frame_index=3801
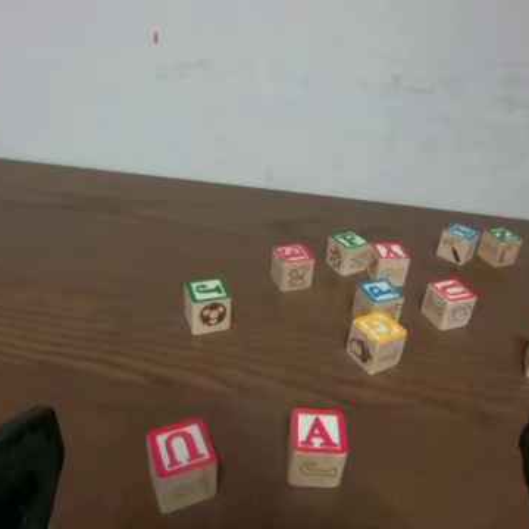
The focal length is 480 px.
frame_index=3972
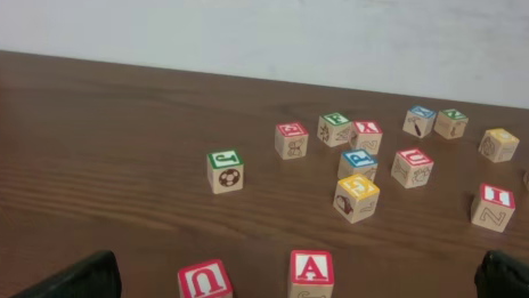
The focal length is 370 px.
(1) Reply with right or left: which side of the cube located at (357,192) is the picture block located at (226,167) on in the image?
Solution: left
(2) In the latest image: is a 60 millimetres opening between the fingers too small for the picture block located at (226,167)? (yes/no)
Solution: no
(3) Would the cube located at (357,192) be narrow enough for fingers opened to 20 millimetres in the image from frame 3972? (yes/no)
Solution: no
